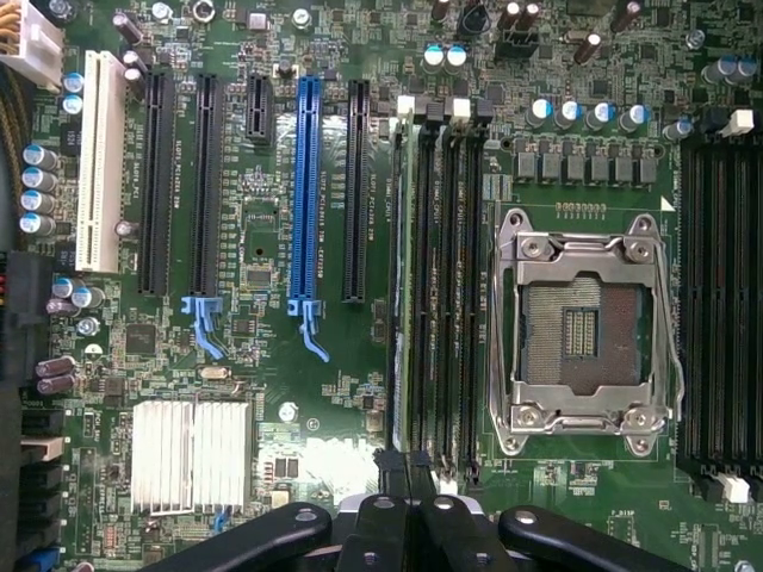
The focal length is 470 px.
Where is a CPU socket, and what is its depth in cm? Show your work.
Pixel: (587, 322)
Opposite edges: (584, 433), (586, 234)
Apparent span = √((586 - 584)² + (433 - 234)²) = 199 px
True span ≈ 8.4 cm
Distance = focal length · true span / apparent span = 470 · 8.4 / 199 = 19.8 cm
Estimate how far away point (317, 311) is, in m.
0.19
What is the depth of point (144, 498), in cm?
18.4
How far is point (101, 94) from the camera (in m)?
0.18
